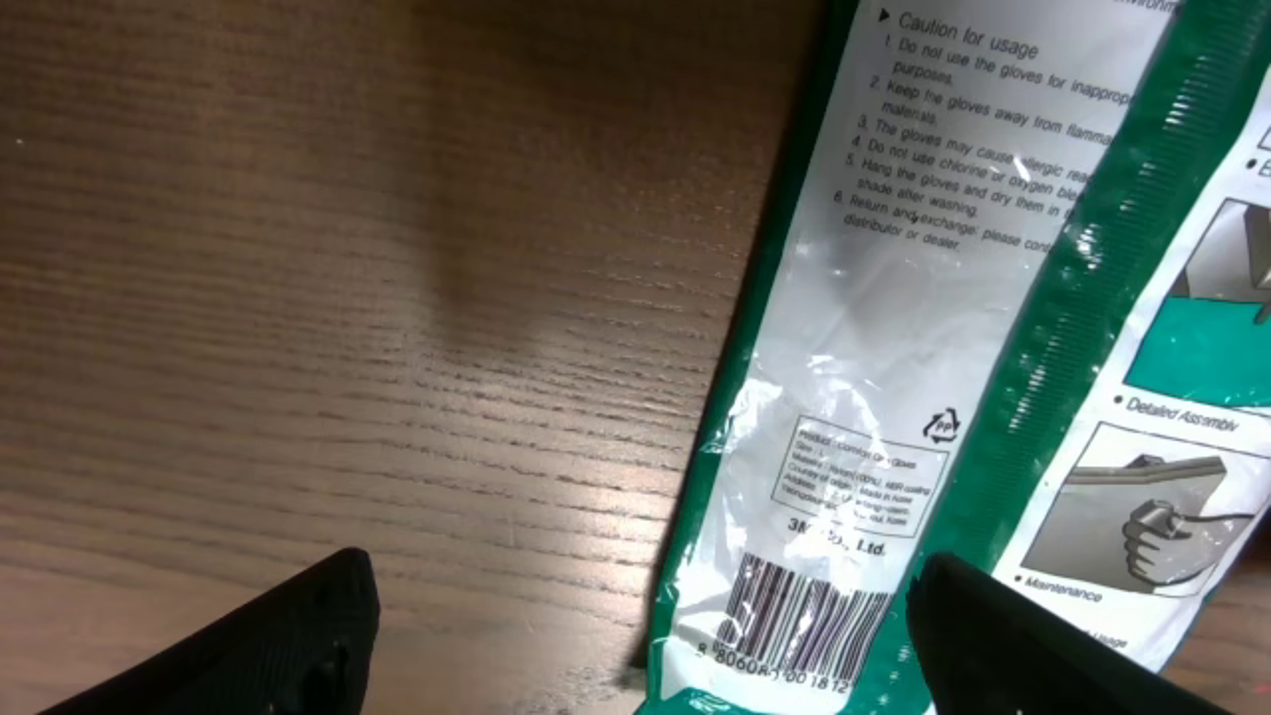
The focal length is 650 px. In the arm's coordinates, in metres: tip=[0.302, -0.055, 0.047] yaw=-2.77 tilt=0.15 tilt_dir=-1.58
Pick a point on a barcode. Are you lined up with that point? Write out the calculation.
Barcode: at (801, 626)
Where the gripper would land: (622, 426)
Gap right in the image ≈ 0.042 m
Gap up in the image ≈ -0.046 m
Image right, in the arm's axes = (cos(yaw), sin(yaw)) = (cos(-2.77), sin(-2.77)) = (-0.932, -0.363)
Image up, in the arm's axes = (-sin(yaw), cos(yaw)) = (0.363, -0.932)
Move = gap right * image right + gap up * image up = 0.042 * (-0.932, -0.363) + (-0.046) * (0.363, -0.932) = (-0.056, 0.028) m
New position = tip + move = (0.302, -0.055) + (-0.056, 0.028) = (0.246, -0.027) m
Distance to move = sqrt((-0.056)^2 + 0.028^2) = 0.063 m
Lined up (within 0.02 m)? 0.063 >= 0.02, so no
